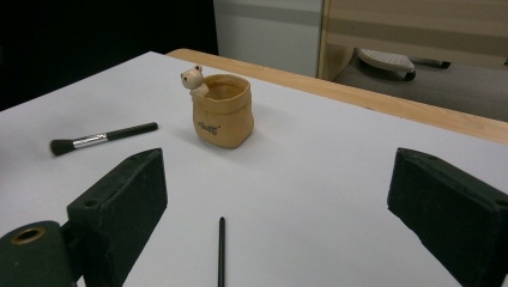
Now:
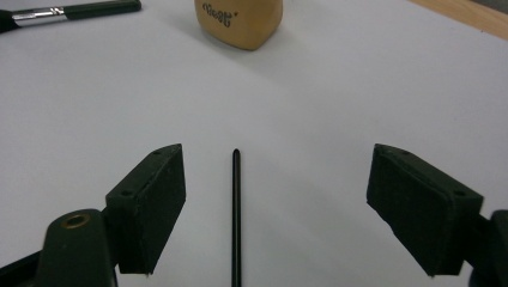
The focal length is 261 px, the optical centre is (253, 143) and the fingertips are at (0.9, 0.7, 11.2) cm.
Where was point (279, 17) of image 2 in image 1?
[251, 125]
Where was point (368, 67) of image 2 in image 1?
[321, 151]
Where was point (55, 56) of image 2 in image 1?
[97, 165]
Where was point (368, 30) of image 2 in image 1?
[319, 125]
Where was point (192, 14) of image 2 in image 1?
[192, 129]
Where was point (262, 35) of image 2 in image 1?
[240, 137]
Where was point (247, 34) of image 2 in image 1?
[228, 138]
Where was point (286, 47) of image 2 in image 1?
[260, 143]
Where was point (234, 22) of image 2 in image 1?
[218, 131]
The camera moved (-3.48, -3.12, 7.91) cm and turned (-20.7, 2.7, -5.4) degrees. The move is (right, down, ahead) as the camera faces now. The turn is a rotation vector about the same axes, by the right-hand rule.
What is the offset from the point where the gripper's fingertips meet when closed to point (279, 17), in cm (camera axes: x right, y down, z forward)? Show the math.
In image 1: (251, 125)
Lens distortion: small
Corrected for the turn = (251, 125) rotated by (20.7, -2.7, 5.4) degrees = (244, 23)
Disparity in x = 244 - 279 = -35 px
Pixels from centre = 244 - 253 = -9 px
Depth = (focal length × move right - pixels from centre × move ahead) / disparity = (261 × (-3.48) - (-9) × 7.91) / (-35) = (-908.28 - (-71.19)) / (-35) = -837.09 / (-35) = 23.9 cm
Right of the camera = (x - centre x) × depth / focal length = (279 - 253) × 23.9 / 261 = 2.4 cm
Down from the camera = (y - centre y) × depth / focal length = (17 - 143) × 23.9 / 261 = -11.5 cm
From the fingertips = (right, down, depth) - fingertips = (2.4, -11.5, 23.9) - (0.9, 0.7, 11.2) = (1.5, -12.2, 12.7) cm
Between the fingers? no
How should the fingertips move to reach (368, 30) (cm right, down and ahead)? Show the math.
In image 1: (319, 125)
Lens distortion: small
Corrected for the turn = (319, 125) rotated by (20.7, -2.7, 5.4) degrees = (318, 31)
Disparity in x = 318 - 368 = -50 px
Pixels from centre = 318 - 253 = 65 px
Depth = (focal length × move right - pixels from centre × move ahead) / disparity = (261 × (-3.48) - 65 × 7.91) / (-50) = (-908.28 - 514.15) / (-50) = -1422.43 / (-50) = 28.4 cm
Right of the camera = (x - centre x) × depth / focal length = (368 - 253) × 28.4 / 261 = 12.5 cm
Down from the camera = (y - centre y) × depth / focal length = (30 - 143) × 28.4 / 261 = -12.3 cm
From the fingertips = (right, down, depth) - fingertips = (12.5, -12.3, 28.4) - (0.9, 0.7, 11.2) = (11.6, -13.0, 17.2) cm
Between the fingers? no
